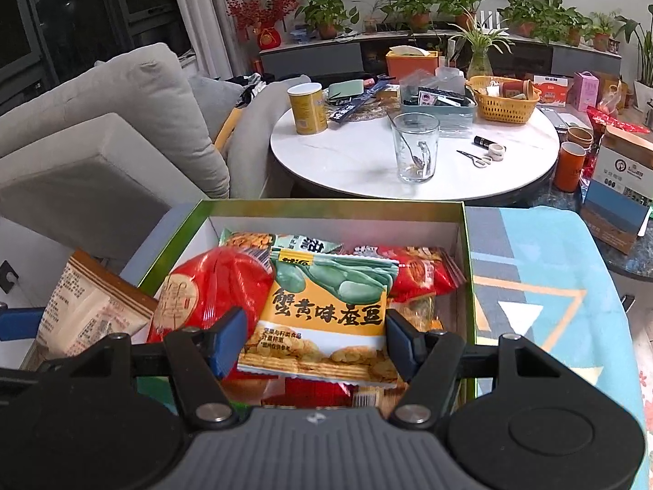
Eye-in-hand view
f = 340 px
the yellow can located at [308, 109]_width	8.0 centimetres
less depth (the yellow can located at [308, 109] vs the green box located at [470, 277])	The green box
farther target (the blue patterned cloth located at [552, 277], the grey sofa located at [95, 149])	The grey sofa
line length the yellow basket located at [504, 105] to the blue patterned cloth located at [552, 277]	59.1 centimetres
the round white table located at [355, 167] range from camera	67.3 centimetres
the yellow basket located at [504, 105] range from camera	69.2 centimetres
